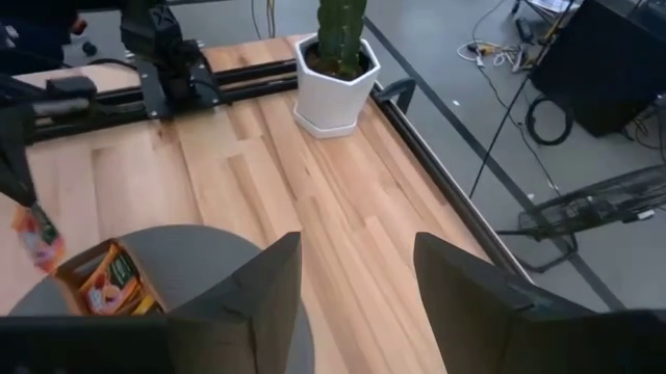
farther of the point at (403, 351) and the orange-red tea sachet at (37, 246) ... point at (403, 351)
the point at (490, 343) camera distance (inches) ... 3
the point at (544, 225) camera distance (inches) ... 51
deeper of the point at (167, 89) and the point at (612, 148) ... point at (612, 148)
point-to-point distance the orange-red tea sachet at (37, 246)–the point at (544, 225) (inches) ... 58
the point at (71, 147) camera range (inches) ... 22
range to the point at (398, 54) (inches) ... 91
